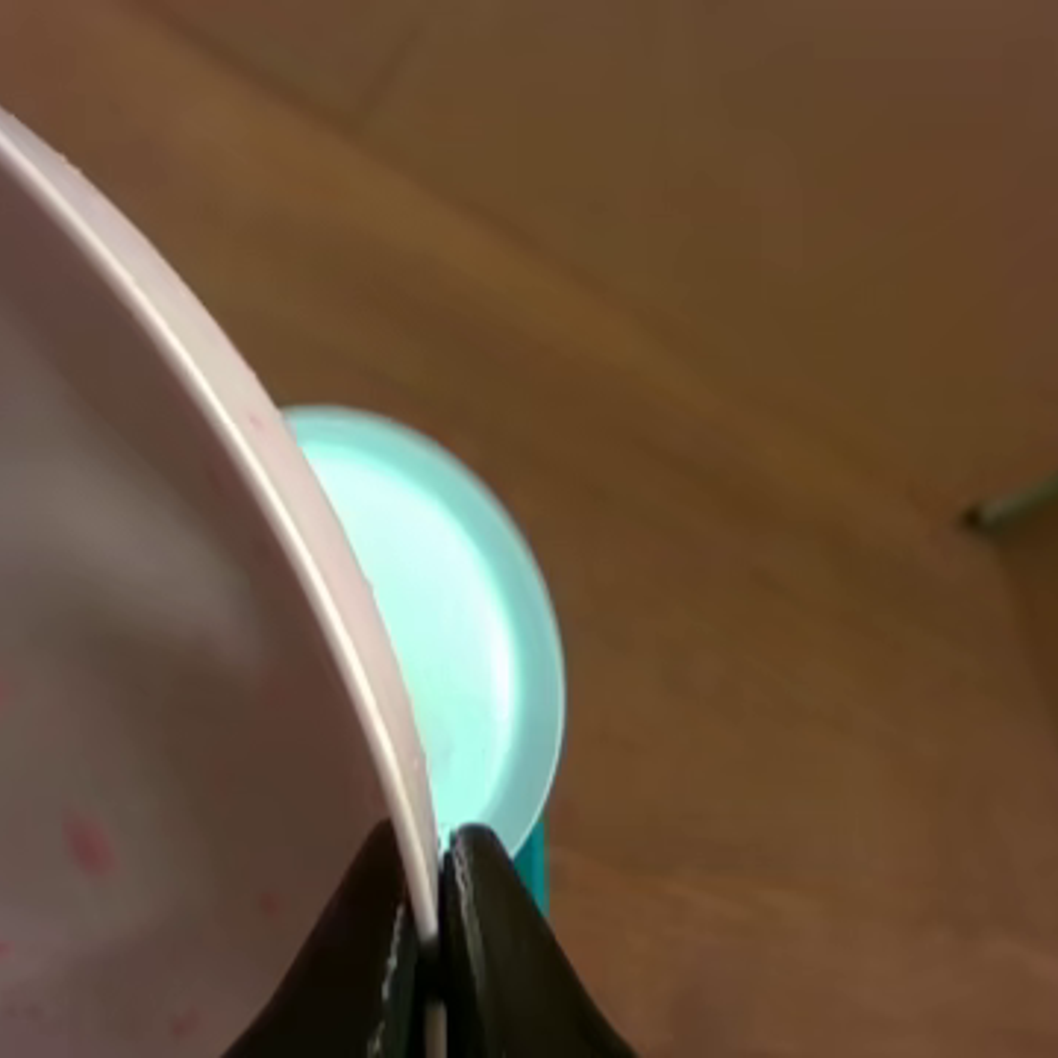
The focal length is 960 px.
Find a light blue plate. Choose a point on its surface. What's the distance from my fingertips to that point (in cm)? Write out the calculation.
Where the fingertips would meet: at (427, 875), depth: about 9.5 cm
Light blue plate: at (442, 548), depth: about 40.4 cm
Forward = object depth - fingertip depth = 40.4 - 9.5 = 30.9 cm
Right of the fingertips: about 0.6 cm
Down from the fingertips: about -2.5 cm
Total distance = sqrt(forward^2 + right^2 + down^2) = sqrt(30.9^2 + 0.6^2 + (-2.5)^2) = 31.0 cm
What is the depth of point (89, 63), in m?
0.45
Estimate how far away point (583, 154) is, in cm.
56.8
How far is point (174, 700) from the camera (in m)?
0.12
